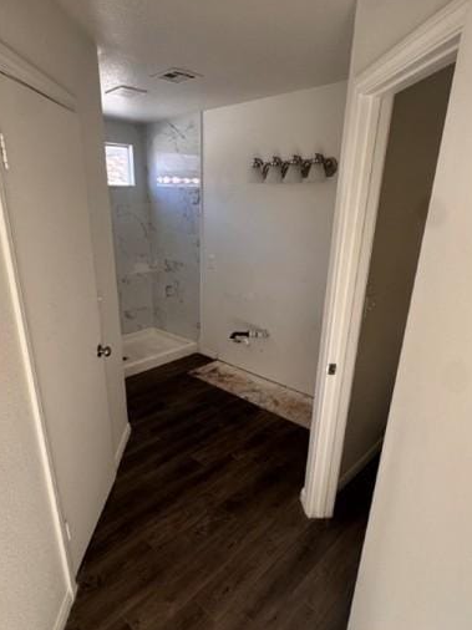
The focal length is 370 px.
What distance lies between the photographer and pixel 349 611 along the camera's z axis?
1.56m

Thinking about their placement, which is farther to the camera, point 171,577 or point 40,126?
point 171,577

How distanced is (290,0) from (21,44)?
3.44 feet

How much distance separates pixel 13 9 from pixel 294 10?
1.11m

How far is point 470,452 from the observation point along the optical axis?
0.68m

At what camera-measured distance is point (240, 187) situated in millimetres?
3427

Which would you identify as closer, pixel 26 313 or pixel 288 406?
pixel 26 313

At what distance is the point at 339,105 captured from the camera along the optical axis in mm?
2709

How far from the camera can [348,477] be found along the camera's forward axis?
231cm

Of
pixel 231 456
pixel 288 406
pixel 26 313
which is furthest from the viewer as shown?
pixel 288 406

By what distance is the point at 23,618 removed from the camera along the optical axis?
1074 millimetres

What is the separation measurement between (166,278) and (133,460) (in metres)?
2.51

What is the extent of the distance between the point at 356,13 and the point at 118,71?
1.49 metres

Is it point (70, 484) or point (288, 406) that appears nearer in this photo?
point (70, 484)

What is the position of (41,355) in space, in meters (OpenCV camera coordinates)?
(-0.71, 0.15, 1.29)

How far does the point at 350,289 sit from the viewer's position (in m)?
1.70

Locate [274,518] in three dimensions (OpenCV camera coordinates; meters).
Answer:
(0.20, 1.13, 1.99)

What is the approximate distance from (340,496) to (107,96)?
10.8 ft

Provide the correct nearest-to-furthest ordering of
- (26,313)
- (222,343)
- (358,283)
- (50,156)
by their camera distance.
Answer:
1. (26,313)
2. (50,156)
3. (358,283)
4. (222,343)

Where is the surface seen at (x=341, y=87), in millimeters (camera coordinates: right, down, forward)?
(685, -1495, 2688)

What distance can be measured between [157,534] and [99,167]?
6.53 feet

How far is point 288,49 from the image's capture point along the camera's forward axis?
2121 mm

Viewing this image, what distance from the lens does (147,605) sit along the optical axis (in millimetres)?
1485
